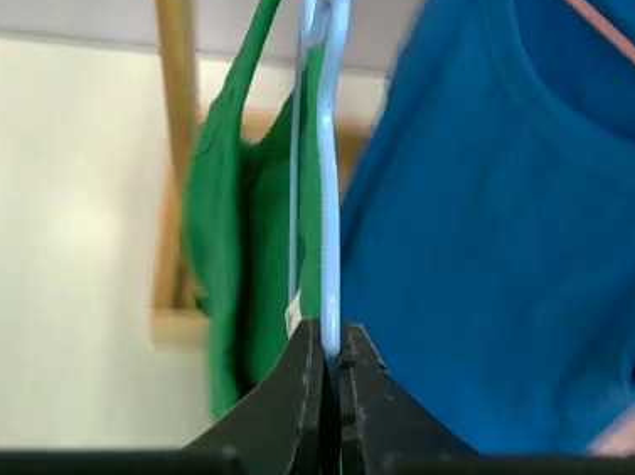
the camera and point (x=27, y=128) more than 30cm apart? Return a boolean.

true

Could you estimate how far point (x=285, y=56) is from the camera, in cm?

77.3cm, roughly.

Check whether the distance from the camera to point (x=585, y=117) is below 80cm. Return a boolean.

true

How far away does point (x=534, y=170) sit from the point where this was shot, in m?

Roughly 0.420m from the viewpoint.

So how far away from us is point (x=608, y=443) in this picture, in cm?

Maybe 59.7cm.

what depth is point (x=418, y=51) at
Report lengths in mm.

It's 438mm away.

